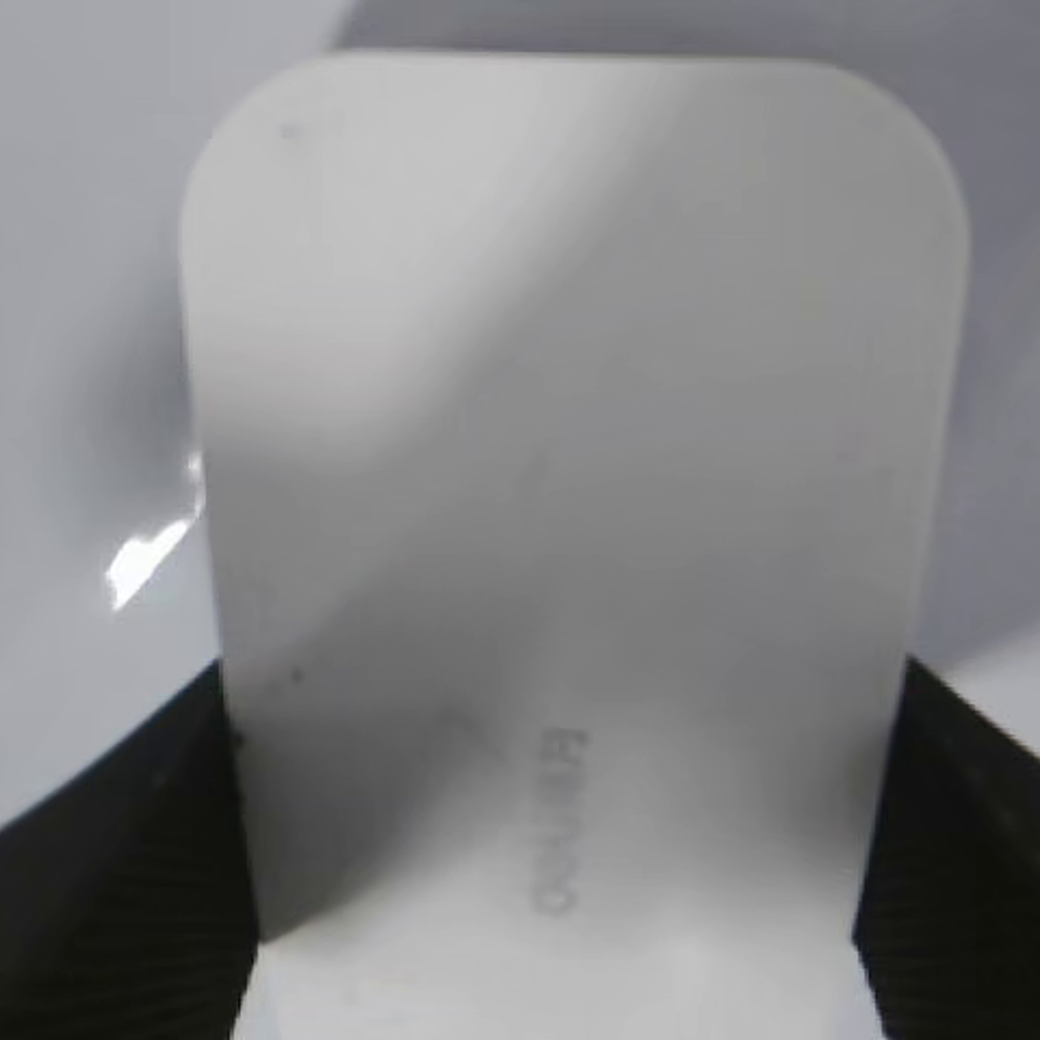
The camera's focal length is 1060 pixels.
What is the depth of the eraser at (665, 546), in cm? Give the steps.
True span: about 6.1 cm
Opposite edges: (211, 546), (924, 546)
Span in pixels = 924 - 211 = 713 px
Distance = focal length * true span / span in pixels = 1060 * 6.1 / 713 = 9.1 cm
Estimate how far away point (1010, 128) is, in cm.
10.0
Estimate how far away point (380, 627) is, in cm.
9.4
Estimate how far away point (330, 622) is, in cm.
9.5
